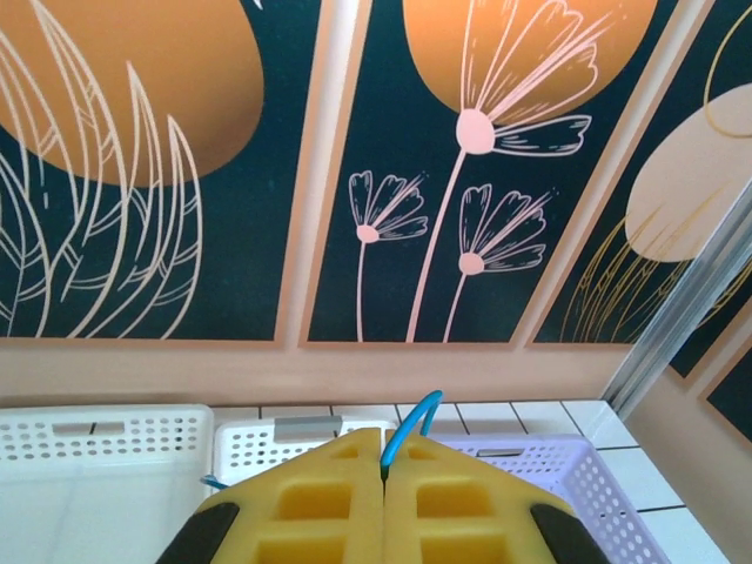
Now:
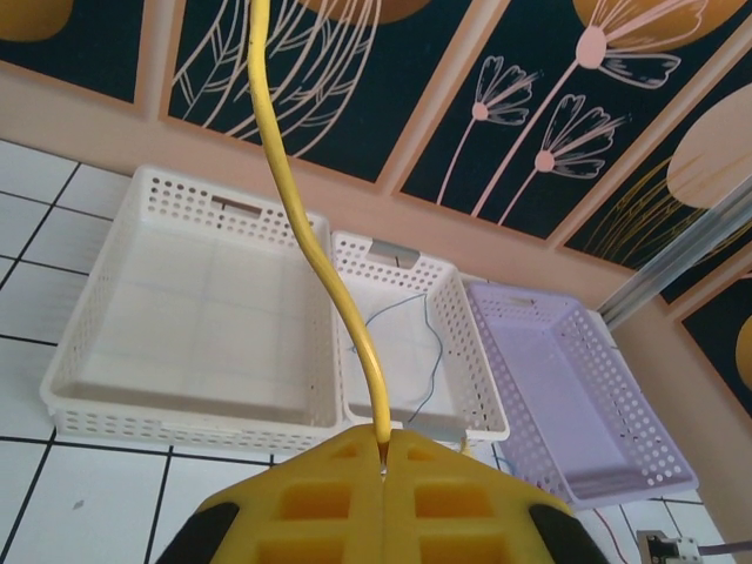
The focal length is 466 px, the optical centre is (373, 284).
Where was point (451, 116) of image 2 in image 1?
[335, 248]
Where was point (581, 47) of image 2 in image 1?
[462, 135]
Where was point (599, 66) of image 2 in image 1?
[494, 148]
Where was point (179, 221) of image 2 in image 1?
[20, 463]
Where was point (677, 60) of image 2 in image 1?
[587, 118]
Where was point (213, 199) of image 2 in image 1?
[55, 428]
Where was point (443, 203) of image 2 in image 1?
[366, 339]
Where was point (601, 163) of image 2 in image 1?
[541, 248]
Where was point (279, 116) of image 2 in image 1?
[123, 303]
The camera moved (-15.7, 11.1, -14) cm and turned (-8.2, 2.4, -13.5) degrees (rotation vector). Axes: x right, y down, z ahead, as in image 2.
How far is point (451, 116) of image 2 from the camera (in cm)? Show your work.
Same point in image 1: (335, 248)
Lens distortion: small
With the camera's turn undone = (335, 248) rotated by (8.2, -2.4, 13.5) degrees = (332, 170)
Parallax in x = 332 - 451 = -119 px
Pixels from centre = 332 - 373 = -41 px
Depth = (focal length * move right - pixels from centre * move ahead) / parallax = (466 * (-15.7) - (-41) * (-14)) / (-119) = (-7316.2 - 574) / (-119) = -7890.2 / (-119) = 66.3 cm
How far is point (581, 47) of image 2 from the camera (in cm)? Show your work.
Same point in image 1: (462, 135)
Lens distortion: small
With the camera's turn undone = (462, 135) rotated by (8.2, -2.4, 13.5) degrees = (488, 84)
Parallax in x = 488 - 581 = -93 px
Pixels from centre = 488 - 373 = 115 px
Depth = (focal length * move right - pixels from centre * move ahead) / parallax = (466 * (-15.7) - 115 * (-14)) / (-93) = (-7316.2 - (-1610)) / (-93) = -5706.2 / (-93) = 61.4 cm
